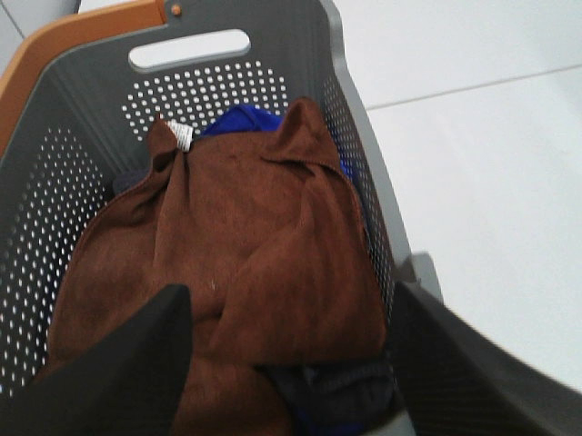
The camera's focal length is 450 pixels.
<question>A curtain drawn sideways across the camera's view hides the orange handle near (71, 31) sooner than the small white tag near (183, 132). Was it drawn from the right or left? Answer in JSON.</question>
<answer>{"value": "left"}</answer>
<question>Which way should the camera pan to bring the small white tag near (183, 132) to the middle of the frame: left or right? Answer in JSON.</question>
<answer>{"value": "left"}</answer>
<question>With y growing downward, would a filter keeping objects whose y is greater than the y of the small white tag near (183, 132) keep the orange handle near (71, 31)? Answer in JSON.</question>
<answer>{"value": "no"}</answer>
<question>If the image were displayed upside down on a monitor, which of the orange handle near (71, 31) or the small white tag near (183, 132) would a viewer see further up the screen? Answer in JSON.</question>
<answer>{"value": "the small white tag"}</answer>
